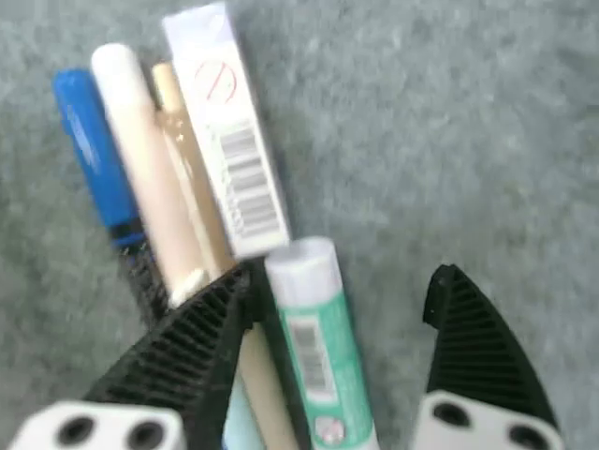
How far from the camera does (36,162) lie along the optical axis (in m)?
0.118

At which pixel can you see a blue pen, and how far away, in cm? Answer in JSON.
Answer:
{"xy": [94, 150], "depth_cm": 10.8}

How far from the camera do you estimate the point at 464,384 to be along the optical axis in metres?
0.082

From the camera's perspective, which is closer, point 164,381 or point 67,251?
point 164,381

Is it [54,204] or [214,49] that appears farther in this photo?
[54,204]

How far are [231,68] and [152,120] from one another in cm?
2.6

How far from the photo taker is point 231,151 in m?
0.100

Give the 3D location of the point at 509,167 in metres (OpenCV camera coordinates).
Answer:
(0.056, -0.014, 0.112)

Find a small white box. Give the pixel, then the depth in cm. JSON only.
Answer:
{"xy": [229, 141], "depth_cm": 9.9}

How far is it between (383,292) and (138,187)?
73 mm

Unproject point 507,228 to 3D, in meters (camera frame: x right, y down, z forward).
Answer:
(0.058, 0.002, 0.116)

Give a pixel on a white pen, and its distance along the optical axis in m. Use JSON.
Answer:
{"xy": [141, 178], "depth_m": 0.108}

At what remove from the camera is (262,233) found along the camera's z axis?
10.5 cm

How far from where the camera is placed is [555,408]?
0.430ft

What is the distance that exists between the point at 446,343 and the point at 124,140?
0.295 ft

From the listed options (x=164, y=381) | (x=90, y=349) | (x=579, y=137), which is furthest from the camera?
(x=90, y=349)

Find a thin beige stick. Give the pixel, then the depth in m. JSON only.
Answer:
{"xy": [192, 206], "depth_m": 0.110}

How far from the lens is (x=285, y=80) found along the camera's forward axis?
10.8 cm

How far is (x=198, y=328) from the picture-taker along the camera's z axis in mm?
101

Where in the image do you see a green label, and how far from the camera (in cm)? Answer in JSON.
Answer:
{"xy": [309, 347], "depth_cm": 11.3}

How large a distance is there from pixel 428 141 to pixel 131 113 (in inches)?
2.95

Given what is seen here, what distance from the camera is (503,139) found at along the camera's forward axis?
0.110 m
